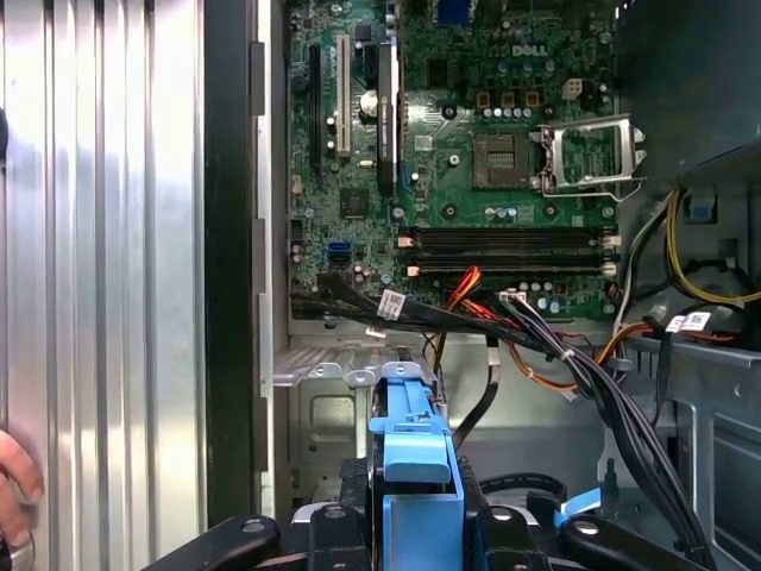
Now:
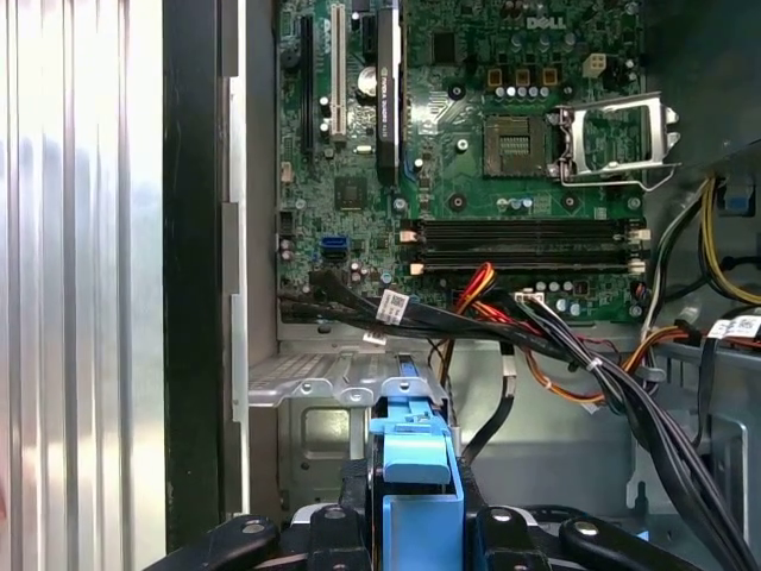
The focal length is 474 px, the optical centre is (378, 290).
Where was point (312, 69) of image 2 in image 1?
[319, 92]
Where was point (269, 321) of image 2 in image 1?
[281, 318]
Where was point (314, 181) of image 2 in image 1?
[322, 192]
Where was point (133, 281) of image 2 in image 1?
[158, 282]
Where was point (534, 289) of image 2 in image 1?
[517, 289]
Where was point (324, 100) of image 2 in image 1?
[330, 120]
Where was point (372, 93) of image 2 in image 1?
[374, 114]
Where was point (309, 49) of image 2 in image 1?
[317, 74]
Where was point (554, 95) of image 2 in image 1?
[536, 115]
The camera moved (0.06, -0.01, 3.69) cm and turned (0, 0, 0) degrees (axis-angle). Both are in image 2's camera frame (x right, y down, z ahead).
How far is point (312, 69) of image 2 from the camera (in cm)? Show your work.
Same point in image 1: (319, 92)
Lens distortion: small
Without the rotation = (319, 92) rotated by (0, 0, 0) degrees = (319, 92)
Disparity in y = 92 - 69 = 23 px
Pixels from centre = 92 - 290 = -198 px
Depth = (focal length * move down - pixels from centre * move ahead) / disparity = (474 * (-0.01) - (-198) * 3.69) / 23 = (-4.74 - (-730.62)) / 23 = 725.88 / 23 = 31.6 cm
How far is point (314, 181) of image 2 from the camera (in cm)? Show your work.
Same point in image 1: (322, 192)
Lens distortion: small
Without the rotation = (322, 192) rotated by (0, 0, 0) degrees = (322, 192)
Disparity in y = 192 - 181 = 11 px
Pixels from centre = 192 - 290 = -98 px
Depth = (focal length * move down - pixels from centre * move ahead) / disparity = (474 * (-0.01) - (-98) * 3.69) / 11 = (-4.74 - (-361.62)) / 11 = 356.88 / 11 = 32.4 cm
